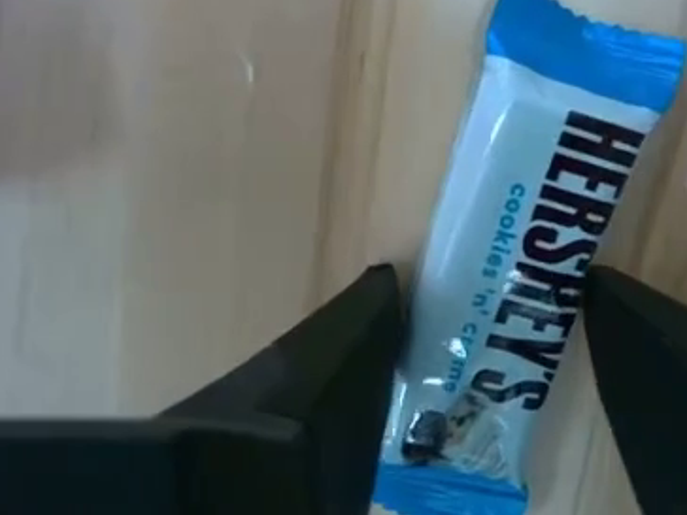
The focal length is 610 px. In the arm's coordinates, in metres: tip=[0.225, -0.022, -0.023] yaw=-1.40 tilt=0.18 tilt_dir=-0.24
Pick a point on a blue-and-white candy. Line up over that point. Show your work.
Blue-and-white candy: pixel (535, 246)
Going straight down, the gripper lands at: (491, 291)
Offset right in the picture ≈ 0.003 m
Offset up in the picture ≈ 0.014 m
Picture right, in the arm's axes = (cos(yaw), sin(yaw)) = (cos(-1.40), sin(-1.40)) = (0.170, -0.985)
Picture up, in the arm's axes = (-sin(yaw), cos(yaw)) = (0.985, 0.170)
Move = offset right · picture right + offset up · picture up = 0.003 · (0.170, -0.985) + 0.014 · (0.985, 0.170) = (0.014, -0.001) m
New position = tip + move = (0.225, -0.022) + (0.014, -0.001) = (0.239, -0.023) m
Length of the move = √(0.014² + (-0.001)²) = 0.014 m
Lined up before the move (within 0.02 m)? 0.014 < 0.02, so yes
